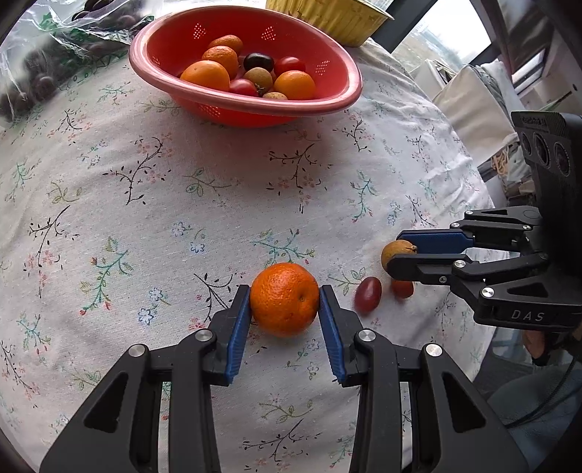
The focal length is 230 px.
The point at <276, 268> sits 0.11 m from the camera.
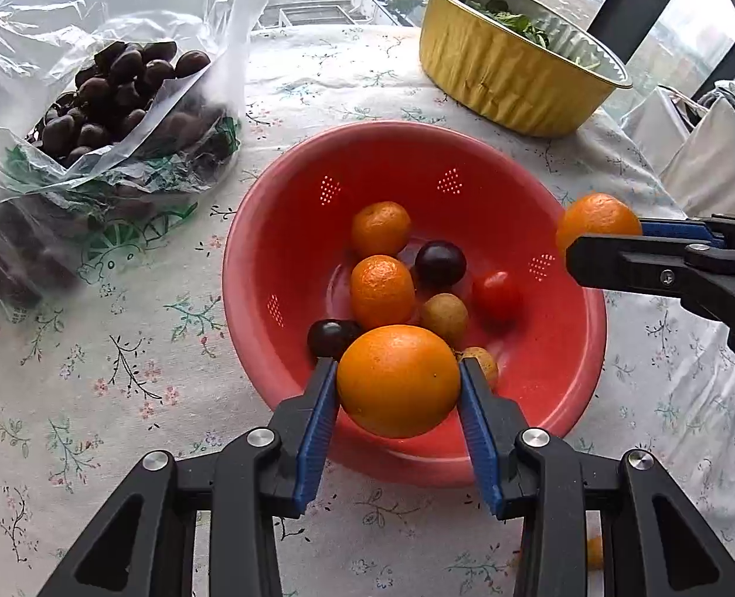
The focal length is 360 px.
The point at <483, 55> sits 0.25 m from the camera.
